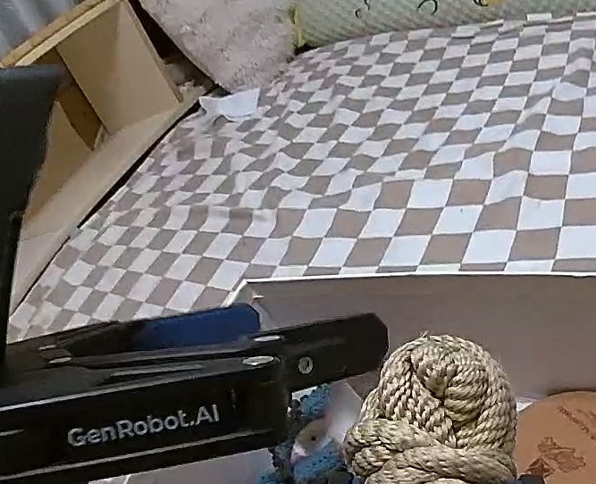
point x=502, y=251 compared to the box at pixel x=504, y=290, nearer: the box at pixel x=504, y=290
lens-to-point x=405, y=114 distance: 0.712 metres
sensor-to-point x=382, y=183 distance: 0.581 metres
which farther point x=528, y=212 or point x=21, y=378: point x=528, y=212
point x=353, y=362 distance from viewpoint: 0.165 metres
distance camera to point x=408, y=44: 0.886 metres
